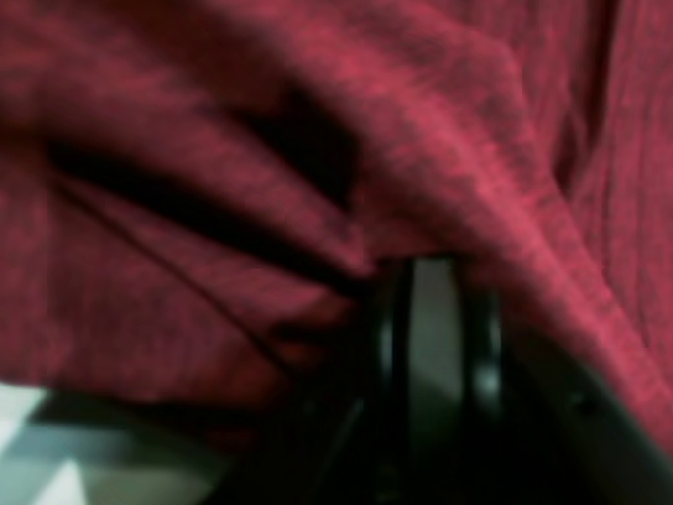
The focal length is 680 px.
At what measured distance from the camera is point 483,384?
0.287 feet

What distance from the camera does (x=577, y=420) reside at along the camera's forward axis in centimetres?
7.3

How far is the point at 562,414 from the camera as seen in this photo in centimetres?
7.4

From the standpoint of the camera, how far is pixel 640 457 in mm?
67
